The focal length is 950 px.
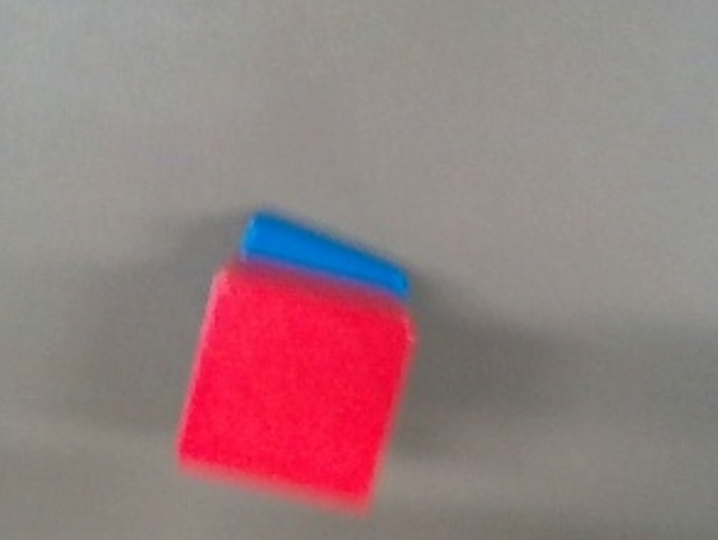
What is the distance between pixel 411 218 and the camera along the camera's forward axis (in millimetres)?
322

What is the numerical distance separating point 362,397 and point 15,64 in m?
0.174

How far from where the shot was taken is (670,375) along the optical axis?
0.331 m

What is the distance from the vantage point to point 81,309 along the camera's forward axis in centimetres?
32.3

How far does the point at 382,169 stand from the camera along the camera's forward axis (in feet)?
1.050

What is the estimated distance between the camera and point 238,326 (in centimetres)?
22.6

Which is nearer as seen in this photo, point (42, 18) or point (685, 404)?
point (42, 18)

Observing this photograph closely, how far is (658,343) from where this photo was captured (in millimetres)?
329

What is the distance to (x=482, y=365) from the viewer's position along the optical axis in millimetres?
329

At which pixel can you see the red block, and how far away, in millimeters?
(294, 384), 228 millimeters

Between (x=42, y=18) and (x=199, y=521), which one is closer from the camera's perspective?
(x=42, y=18)

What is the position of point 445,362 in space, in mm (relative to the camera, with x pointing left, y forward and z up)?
(-30, 328, -32)

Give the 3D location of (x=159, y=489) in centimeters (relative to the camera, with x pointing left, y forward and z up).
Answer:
(7.1, 33.1, -7.8)

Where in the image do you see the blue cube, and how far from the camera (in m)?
(321, 252), 0.283 m

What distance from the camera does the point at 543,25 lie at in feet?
1.037

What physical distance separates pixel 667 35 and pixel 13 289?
236mm

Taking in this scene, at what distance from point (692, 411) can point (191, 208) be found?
18.7cm

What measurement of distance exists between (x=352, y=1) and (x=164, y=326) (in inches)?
4.97
